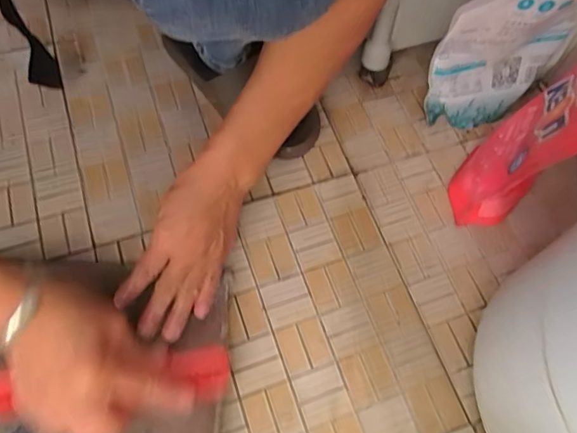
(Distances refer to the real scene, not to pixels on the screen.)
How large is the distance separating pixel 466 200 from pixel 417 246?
7.2cm

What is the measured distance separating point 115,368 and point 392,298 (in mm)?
269

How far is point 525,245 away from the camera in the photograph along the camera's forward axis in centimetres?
48.5

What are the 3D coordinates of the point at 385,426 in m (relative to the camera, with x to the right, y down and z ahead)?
(0.092, 0.198, 0.417)

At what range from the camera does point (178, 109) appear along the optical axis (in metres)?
0.561

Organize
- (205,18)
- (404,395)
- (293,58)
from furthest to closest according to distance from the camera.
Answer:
1. (404,395)
2. (293,58)
3. (205,18)

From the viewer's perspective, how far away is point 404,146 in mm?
548

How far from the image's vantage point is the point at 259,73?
16.04 inches

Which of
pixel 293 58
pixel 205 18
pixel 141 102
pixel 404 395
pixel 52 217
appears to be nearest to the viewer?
pixel 205 18

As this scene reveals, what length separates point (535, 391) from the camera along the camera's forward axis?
31.0 cm

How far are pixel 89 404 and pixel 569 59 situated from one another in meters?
0.602

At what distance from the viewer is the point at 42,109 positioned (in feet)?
1.791

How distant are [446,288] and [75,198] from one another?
409mm

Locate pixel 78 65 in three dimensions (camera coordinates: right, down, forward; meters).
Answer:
(-0.248, -0.179, 0.575)

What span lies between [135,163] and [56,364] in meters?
0.247

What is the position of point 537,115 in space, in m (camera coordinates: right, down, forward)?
(0.250, -0.101, 0.448)

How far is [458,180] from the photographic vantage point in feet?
1.646

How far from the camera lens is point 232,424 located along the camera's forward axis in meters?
0.415

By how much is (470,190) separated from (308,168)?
18.1cm

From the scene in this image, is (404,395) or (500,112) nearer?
(404,395)

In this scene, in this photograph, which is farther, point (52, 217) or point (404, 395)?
point (52, 217)

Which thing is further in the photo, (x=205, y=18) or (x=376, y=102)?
(x=376, y=102)

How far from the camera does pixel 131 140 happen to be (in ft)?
1.767
